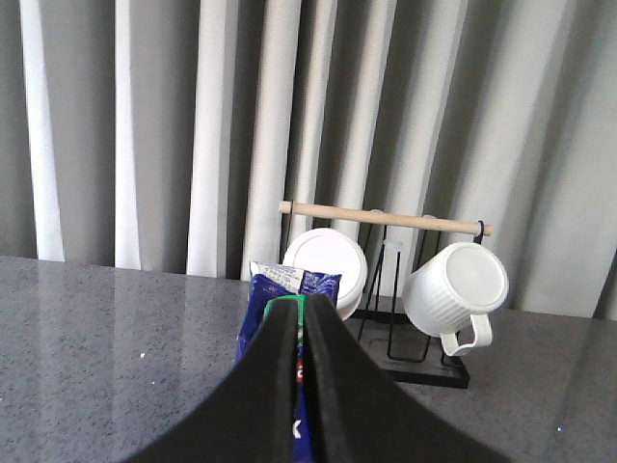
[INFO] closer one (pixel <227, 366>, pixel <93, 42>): Pixel <227, 366>.
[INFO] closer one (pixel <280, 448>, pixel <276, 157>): Pixel <280, 448>.
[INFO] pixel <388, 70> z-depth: 642 millimetres.
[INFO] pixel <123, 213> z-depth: 692 millimetres.
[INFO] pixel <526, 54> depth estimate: 617 millimetres.
